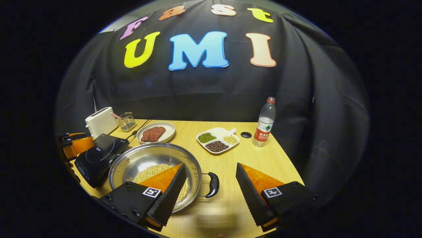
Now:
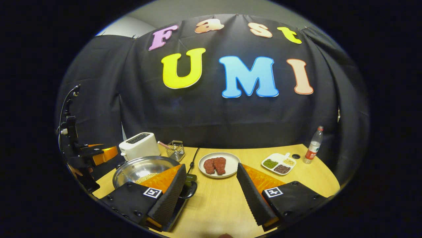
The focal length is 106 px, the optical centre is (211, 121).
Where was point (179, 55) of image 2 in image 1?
[139, 39]
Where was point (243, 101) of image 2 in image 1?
[189, 73]
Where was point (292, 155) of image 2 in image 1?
[241, 133]
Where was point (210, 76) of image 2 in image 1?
[162, 54]
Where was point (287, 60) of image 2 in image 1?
[246, 34]
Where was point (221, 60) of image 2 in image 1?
[171, 38]
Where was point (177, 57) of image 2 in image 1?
[137, 42]
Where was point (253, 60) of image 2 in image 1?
[204, 35]
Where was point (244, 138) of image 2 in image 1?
[190, 110]
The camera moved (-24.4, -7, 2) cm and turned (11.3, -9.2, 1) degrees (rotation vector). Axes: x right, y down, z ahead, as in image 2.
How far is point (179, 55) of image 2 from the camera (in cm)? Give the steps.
In image 1: (139, 39)
Lens distortion: too large to triangulate
Depth ≈ 59.2 cm
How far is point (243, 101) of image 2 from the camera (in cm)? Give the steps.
In image 1: (189, 73)
Lens distortion: too large to triangulate
Depth ≈ 62.3 cm
